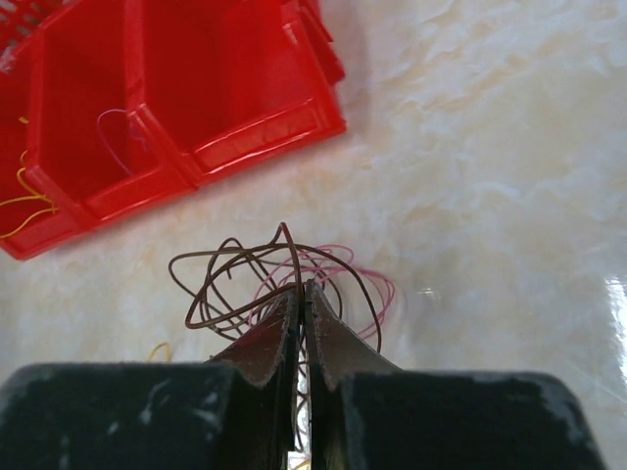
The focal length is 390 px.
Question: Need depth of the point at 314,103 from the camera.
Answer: 22.3 cm

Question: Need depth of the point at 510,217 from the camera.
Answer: 20.6 cm

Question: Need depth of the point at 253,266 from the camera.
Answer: 27.8 cm

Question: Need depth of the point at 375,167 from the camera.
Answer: 24.7 cm

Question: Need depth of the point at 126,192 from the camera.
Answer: 29.6 cm

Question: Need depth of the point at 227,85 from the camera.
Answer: 31.4 cm

